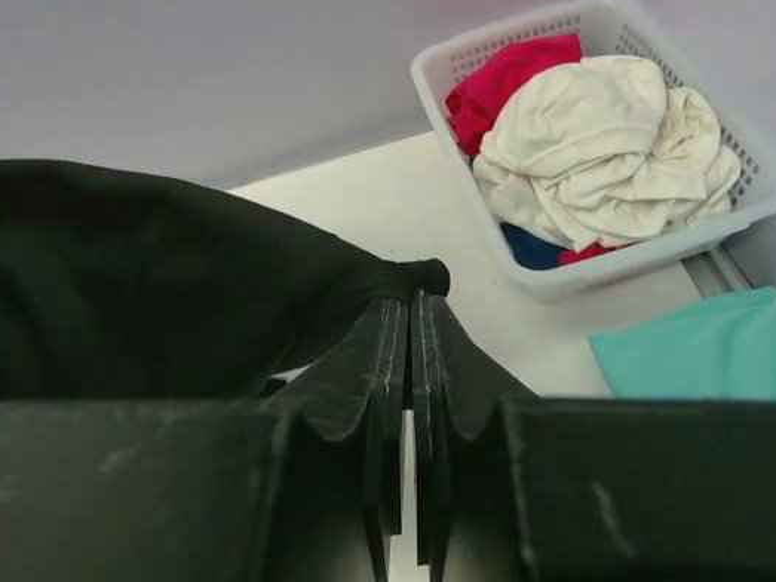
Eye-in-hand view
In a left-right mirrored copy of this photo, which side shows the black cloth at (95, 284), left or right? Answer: right
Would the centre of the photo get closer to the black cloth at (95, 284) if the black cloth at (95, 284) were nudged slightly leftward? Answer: no
